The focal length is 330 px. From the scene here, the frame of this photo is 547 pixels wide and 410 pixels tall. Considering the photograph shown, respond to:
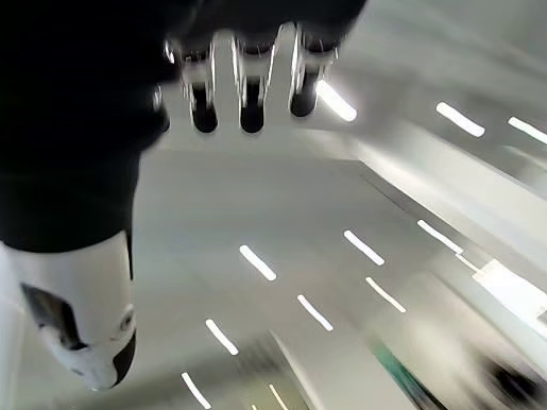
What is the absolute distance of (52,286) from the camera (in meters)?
0.069

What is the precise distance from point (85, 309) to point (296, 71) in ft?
0.365

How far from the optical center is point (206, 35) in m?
0.074

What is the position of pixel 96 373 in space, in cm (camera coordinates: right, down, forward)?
(-5.2, 4.9, 9.0)

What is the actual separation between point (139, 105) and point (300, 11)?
0.038 metres

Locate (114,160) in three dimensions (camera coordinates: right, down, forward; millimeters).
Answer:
(-31, -9, 63)

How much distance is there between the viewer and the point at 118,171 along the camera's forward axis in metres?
0.065

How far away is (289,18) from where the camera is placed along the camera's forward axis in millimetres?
74

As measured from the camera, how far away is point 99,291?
0.243 ft

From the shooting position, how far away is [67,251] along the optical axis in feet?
0.225

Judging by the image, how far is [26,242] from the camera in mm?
65

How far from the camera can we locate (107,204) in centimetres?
6.8

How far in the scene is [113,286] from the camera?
0.076 meters

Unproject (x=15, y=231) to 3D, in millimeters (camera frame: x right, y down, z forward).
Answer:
(-52, 5, 63)
